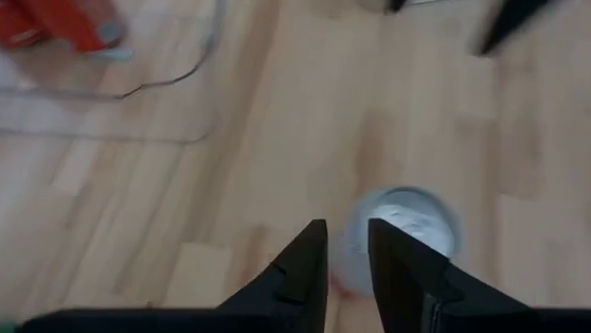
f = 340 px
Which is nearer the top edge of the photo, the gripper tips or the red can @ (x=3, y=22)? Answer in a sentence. The red can @ (x=3, y=22) is nearer the top of the photo than the gripper tips.
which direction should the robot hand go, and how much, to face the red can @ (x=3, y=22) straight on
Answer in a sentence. To line the gripper up with the red can @ (x=3, y=22), it should move 10.8 inches left and 3.1 inches up.
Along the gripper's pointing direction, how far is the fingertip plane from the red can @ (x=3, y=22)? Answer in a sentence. To be level with the red can @ (x=3, y=22), the gripper must still advance 8.6 inches.
